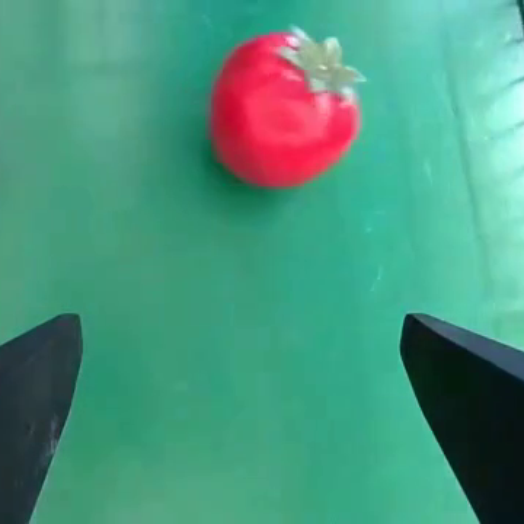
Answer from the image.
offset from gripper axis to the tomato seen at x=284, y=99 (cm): 2.1 to the right, 5.1 up
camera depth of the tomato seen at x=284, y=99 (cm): 20.6
